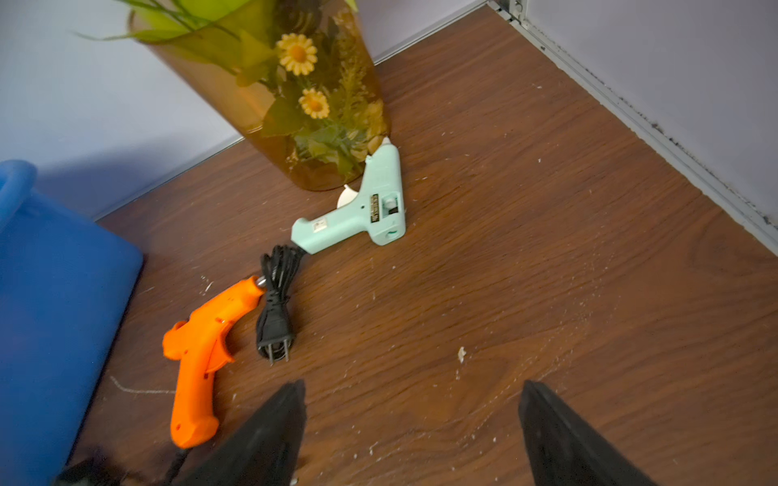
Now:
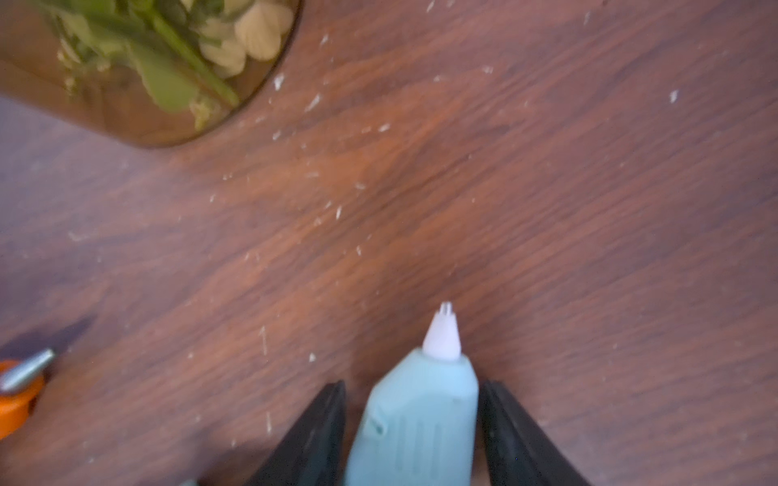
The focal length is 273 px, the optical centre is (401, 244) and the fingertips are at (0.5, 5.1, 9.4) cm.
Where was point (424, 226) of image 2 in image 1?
[442, 213]
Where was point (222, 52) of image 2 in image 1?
[360, 153]
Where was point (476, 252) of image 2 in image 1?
[463, 221]
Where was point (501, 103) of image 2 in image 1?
[472, 166]
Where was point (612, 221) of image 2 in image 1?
[518, 205]
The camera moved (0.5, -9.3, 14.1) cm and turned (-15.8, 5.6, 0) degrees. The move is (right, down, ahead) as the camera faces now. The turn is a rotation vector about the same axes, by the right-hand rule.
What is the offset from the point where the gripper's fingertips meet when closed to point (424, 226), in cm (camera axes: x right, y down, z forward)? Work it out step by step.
In image 1: (442, 213)
Lens distortion: small
With the camera's turn undone = (442, 213) rotated by (15.8, -5.6, 0) degrees = (417, 133)
Disparity in y = 133 − 226 = -93 px
Pixels from centre = 133 − 244 = -111 px
Depth = (focal length × move down − pixels from centre × move ahead) ÷ disparity = (273 × (-9.3) − (-111) × 14.1) ÷ (-93) = (-2538.9 − (-1565.1)) ÷ (-93) = -973.8 ÷ (-93) = 10.5 cm
Right of the camera = (x − centre x) × depth ÷ focal length = (424 − 401) × 10.5 ÷ 273 = 0.9 cm
Down from the camera = (y − centre y) × depth ÷ focal length = (226 − 244) × 10.5 ÷ 273 = -0.7 cm
From the fingertips = (right, down, depth) − fingertips = (0.9, -0.7, 10.5) − (0.5, 5.1, 9.4) = (0.4, -5.8, 1.1) cm
If I closed now, would that point be between the fingertips? no
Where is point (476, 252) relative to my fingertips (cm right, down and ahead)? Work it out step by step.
In image 1: (463, 221)
Lens distortion: small
With the camera's turn undone = (463, 221) rotated by (15.8, -5.6, 0) degrees = (438, 142)
Disparity in y = 142 − 252 = -110 px
Pixels from centre = 142 − 244 = -102 px
Depth = (focal length × move down − pixels from centre × move ahead) ÷ disparity = (273 × (-9.3) − (-102) × 14.1) ÷ (-110) = (-2538.9 − (-1438.2)) ÷ (-110) = -1100.7 ÷ (-110) = 10.0 cm
Right of the camera = (x − centre x) × depth ÷ focal length = (476 − 401) × 10.0 ÷ 273 = 2.7 cm
Down from the camera = (y − centre y) × depth ÷ focal length = (252 − 244) × 10.0 ÷ 273 = 0.3 cm
From the fingertips = (right, down, depth) − fingertips = (2.7, 0.3, 10.0) − (0.5, 5.1, 9.4) = (2.2, -4.8, 0.6) cm
If I closed now, would that point be between the fingertips? no
